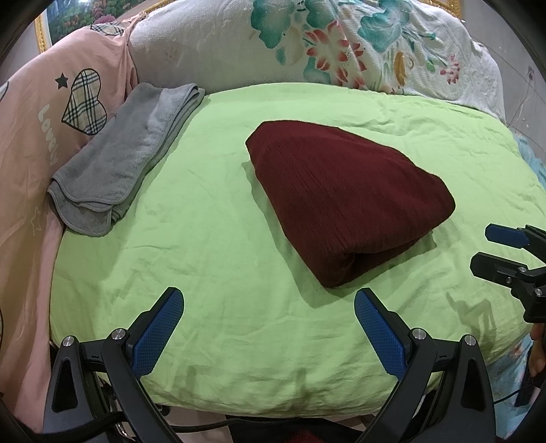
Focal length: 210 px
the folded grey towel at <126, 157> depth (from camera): 37 cm
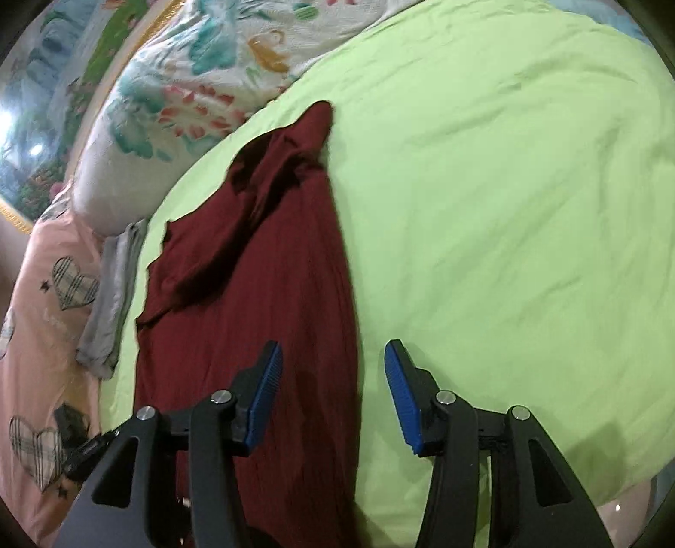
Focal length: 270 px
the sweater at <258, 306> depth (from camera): 20 cm
